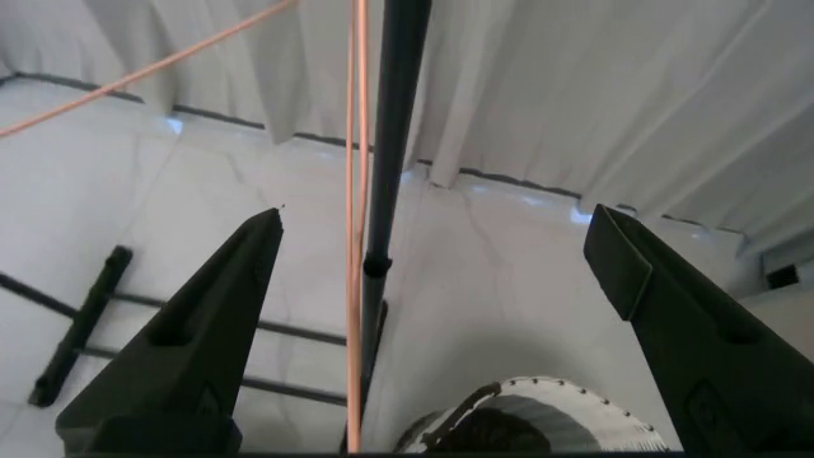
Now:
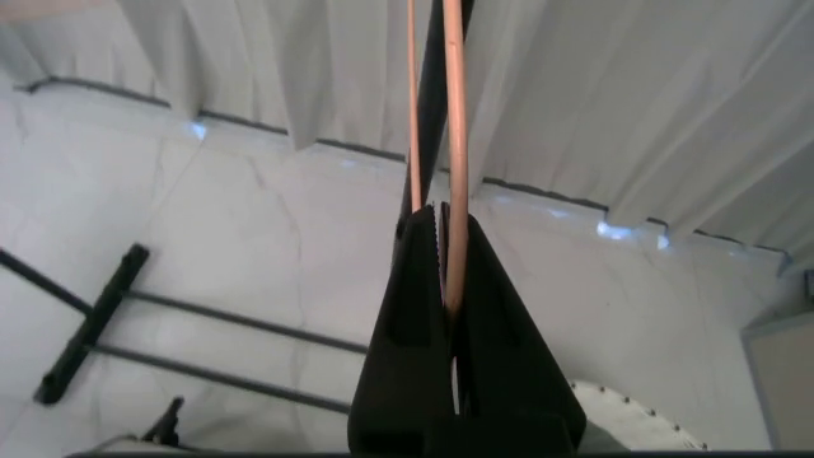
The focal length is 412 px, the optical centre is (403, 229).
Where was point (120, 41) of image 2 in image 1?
[86, 37]
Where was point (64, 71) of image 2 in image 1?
[29, 67]
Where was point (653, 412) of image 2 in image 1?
[606, 401]
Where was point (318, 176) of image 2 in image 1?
[297, 170]
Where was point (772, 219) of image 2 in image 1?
[733, 204]
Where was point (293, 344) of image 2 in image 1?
[278, 338]
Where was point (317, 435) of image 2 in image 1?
[305, 424]
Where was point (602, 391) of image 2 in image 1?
[561, 384]
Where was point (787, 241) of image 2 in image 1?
[747, 223]
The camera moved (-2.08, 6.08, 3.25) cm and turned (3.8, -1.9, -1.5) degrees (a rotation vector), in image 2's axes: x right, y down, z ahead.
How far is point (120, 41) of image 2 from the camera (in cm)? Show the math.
In image 1: (86, 37)
Lens distortion: small
Corrected for the turn = (86, 37) rotated by (-3.8, 1.9, 1.5) degrees = (120, 66)
Shift in y = 66 - 41 = 25 px
Pixels from centre = 66 - 229 = -163 px
Depth = (focal length · move down - pixels from centre · move ahead) / shift = (412 · 6.08 - (-163) · 3.25) / 25 = (2504.96 - (-529.75)) / 25 = 3034.71 / 25 = 121.4 cm
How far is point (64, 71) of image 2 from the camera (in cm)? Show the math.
In image 1: (29, 67)
Lens distortion: small
Corrected for the turn = (29, 67) rotated by (-3.8, 1.9, 1.5) degrees = (65, 93)
Shift in y = 93 - 71 = 22 px
Pixels from centre = 93 - 229 = -136 px
Depth = (focal length · move down - pixels from centre · move ahead) / shift = (412 · 6.08 - (-136) · 3.25) / 22 = (2504.96 - (-442)) / 22 = 2946.96 / 22 = 134.0 cm
